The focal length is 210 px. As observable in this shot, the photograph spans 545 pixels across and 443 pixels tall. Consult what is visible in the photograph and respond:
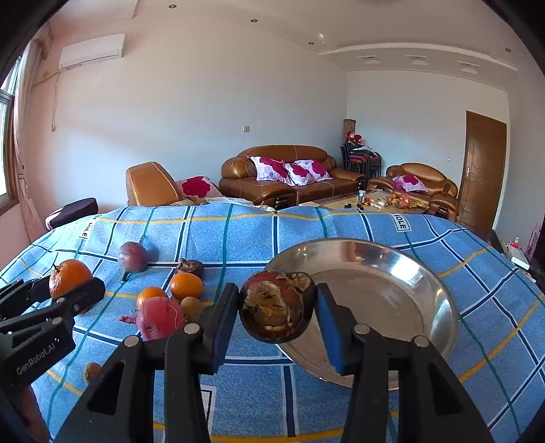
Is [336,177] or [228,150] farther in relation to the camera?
[336,177]

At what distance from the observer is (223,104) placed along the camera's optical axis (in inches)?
89.93

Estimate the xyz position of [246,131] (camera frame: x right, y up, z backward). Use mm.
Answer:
(-396, 1422, -2629)

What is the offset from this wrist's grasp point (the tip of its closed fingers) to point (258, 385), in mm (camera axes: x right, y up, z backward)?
(-15, -91, -14)

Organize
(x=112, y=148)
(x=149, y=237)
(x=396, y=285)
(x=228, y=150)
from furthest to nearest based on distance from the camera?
1. (x=228, y=150)
2. (x=112, y=148)
3. (x=149, y=237)
4. (x=396, y=285)

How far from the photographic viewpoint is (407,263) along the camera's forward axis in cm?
25.6

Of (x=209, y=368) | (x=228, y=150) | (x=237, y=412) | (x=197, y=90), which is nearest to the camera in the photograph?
(x=209, y=368)

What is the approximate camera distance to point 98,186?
5.409 feet

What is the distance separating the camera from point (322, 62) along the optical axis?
2.955m

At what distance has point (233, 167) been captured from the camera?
245.0cm

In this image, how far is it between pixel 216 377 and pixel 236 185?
2.318m

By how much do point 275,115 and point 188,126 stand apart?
1.365 meters

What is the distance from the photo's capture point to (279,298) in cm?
10.3

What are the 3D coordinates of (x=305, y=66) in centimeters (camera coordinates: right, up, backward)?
(53.1, 294.7, -278.0)

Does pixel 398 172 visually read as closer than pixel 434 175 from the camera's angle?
No

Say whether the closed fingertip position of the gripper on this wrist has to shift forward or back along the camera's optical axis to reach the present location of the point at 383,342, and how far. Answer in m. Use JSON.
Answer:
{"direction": "back", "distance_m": 0.063}

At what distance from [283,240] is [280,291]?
0.218 m

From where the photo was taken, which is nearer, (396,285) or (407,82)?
(396,285)

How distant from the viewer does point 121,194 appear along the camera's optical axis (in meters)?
1.872

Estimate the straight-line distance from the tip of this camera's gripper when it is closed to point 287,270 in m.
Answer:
0.132

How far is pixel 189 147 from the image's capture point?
2.230 m

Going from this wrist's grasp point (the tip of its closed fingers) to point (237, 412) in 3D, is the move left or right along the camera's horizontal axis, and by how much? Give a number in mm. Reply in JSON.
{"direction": "left", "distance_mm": 31}

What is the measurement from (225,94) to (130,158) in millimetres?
1435

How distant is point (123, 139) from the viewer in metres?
1.668

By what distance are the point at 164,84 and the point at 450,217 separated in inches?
159.26

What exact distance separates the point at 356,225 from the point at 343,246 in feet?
0.201

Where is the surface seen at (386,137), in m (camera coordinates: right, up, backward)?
(2.207, 1.909, -3.384)
